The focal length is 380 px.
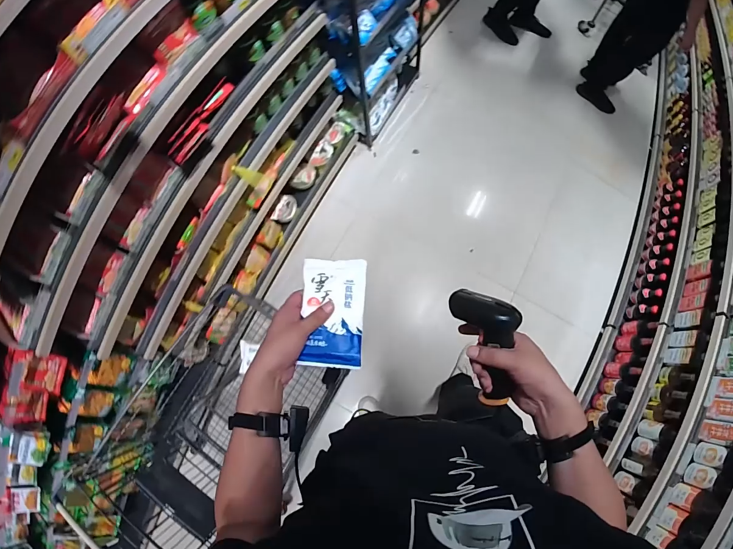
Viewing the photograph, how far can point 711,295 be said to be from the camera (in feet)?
2.927

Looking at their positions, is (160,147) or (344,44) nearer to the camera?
(160,147)

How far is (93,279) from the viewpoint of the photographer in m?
0.727

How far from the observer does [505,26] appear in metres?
1.882

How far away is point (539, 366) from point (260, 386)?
380 millimetres

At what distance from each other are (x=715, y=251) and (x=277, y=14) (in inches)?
67.04

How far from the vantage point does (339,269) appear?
59.6cm

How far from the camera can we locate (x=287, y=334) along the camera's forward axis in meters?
0.523

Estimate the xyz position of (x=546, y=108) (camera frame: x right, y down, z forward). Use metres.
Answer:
(1.033, -0.955, 1.818)

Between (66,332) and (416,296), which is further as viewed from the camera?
(416,296)

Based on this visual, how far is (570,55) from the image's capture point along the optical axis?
6.276ft

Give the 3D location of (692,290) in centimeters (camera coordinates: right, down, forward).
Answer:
(123.7, 6.7, 101.7)

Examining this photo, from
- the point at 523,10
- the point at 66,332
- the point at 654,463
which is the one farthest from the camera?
the point at 523,10

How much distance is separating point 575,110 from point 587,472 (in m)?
2.109

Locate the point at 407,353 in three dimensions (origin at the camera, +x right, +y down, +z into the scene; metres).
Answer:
(0.182, 0.356, 1.660)

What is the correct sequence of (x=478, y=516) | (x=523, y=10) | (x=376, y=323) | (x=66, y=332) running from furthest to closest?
(x=523, y=10) → (x=376, y=323) → (x=66, y=332) → (x=478, y=516)

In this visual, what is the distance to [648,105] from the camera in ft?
6.133

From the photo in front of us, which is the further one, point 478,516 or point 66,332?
point 66,332

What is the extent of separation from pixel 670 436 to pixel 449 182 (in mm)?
1534

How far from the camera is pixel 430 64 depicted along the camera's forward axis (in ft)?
6.185

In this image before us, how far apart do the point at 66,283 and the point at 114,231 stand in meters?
0.183

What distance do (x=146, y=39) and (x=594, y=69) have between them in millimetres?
2364

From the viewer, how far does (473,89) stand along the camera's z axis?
1.857 m
